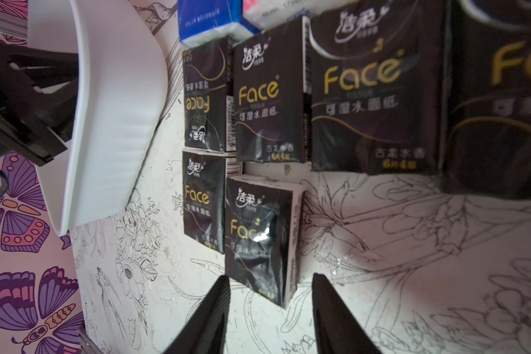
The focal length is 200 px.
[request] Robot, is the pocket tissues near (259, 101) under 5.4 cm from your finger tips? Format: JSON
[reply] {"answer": false}
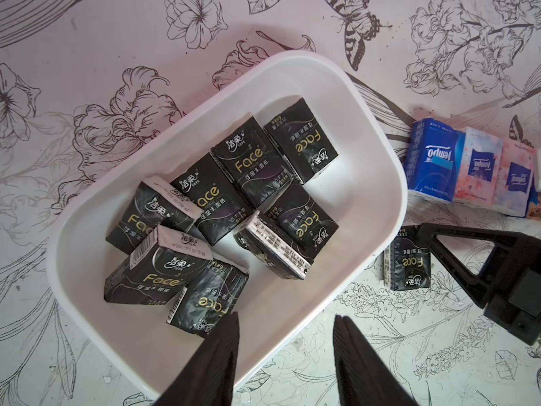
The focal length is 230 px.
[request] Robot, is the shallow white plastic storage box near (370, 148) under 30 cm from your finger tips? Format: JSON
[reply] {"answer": true}
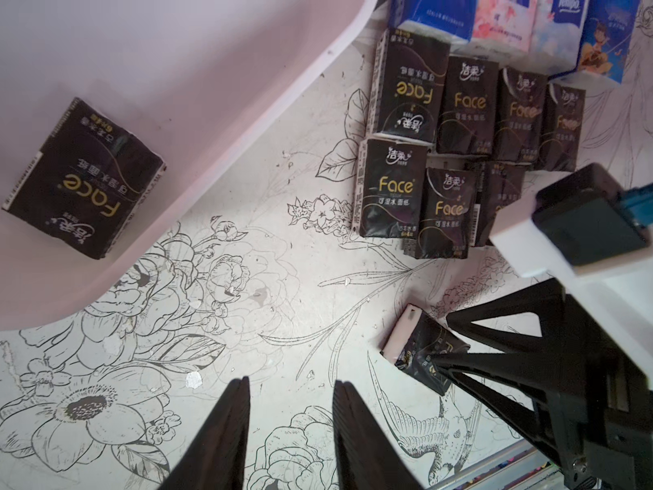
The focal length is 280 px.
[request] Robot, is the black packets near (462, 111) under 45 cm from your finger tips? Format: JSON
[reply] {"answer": true}
